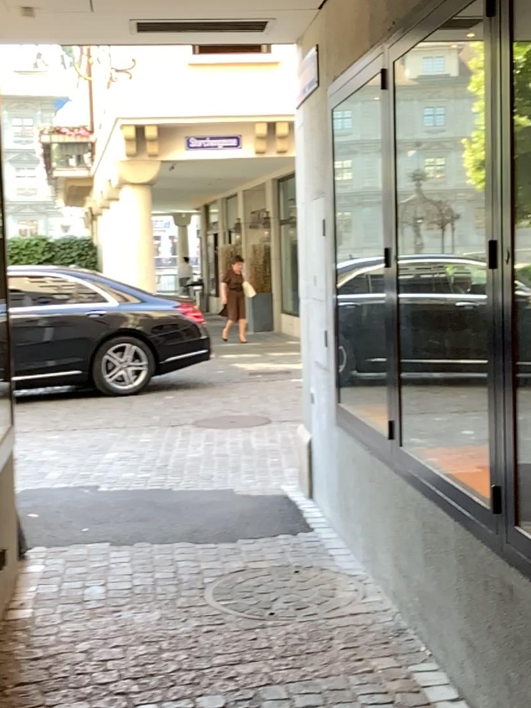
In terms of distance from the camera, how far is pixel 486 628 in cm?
304

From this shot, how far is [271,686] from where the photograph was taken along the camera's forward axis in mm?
3387

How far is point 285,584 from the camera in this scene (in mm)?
4420

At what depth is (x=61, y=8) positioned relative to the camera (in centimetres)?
492

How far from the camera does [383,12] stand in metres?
3.78

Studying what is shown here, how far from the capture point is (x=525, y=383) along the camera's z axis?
2.84 metres

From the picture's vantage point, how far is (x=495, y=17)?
288cm

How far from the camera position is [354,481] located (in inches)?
176

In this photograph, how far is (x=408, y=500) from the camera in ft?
12.4
